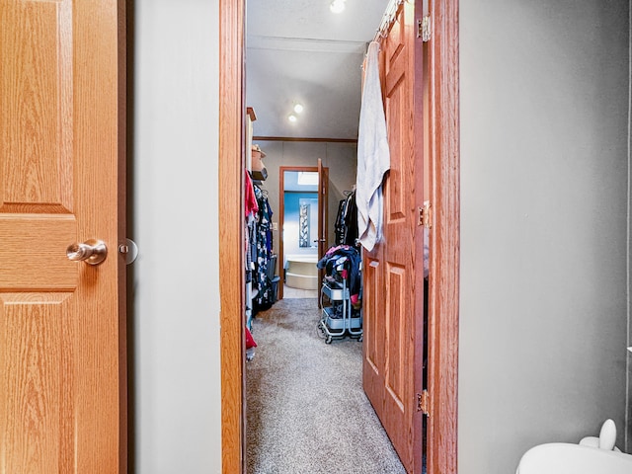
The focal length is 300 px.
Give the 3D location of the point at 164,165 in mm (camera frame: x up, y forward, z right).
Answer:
(227, 946, -481)

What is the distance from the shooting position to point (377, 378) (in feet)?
5.37

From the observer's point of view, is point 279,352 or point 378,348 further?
point 279,352

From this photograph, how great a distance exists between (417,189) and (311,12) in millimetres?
1838

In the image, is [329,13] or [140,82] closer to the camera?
[140,82]

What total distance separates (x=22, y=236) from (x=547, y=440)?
1.76 meters

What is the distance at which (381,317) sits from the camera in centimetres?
161

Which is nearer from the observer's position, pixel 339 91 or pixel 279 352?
pixel 279 352

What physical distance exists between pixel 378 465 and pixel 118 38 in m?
1.83

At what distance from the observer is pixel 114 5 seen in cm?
81

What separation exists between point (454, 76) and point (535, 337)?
945mm

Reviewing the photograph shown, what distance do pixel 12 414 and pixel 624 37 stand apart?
7.32ft

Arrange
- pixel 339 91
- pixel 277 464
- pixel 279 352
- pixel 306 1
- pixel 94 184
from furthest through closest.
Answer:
pixel 339 91, pixel 279 352, pixel 306 1, pixel 277 464, pixel 94 184

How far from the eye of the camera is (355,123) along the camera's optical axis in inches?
165

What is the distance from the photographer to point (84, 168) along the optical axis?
2.61 feet

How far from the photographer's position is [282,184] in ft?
15.5

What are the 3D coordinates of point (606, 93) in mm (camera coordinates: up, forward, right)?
(510, 1058, 1032)

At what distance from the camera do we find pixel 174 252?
3.11ft

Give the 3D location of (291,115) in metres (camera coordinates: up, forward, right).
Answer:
(1.63, 3.99, -0.32)

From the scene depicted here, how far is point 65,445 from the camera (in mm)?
790

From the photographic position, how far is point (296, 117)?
4.05 m

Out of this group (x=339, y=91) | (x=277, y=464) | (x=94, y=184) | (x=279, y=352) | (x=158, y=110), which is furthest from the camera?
(x=339, y=91)

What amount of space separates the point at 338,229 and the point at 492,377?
344cm
